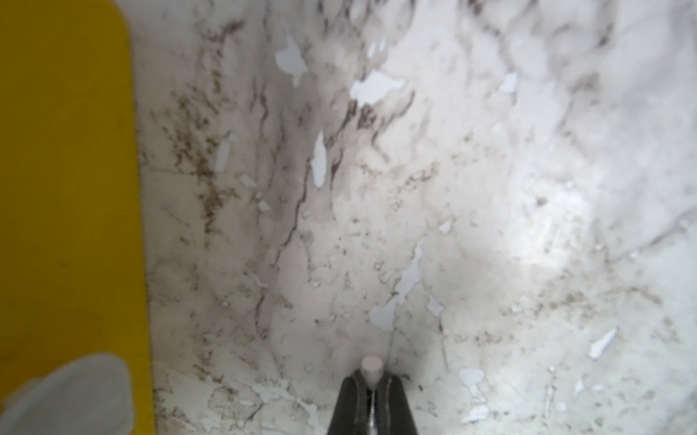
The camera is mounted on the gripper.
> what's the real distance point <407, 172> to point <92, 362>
~9.2 cm
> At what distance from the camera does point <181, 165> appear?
Roughly 8.0 cm.
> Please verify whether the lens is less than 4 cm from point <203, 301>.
No.
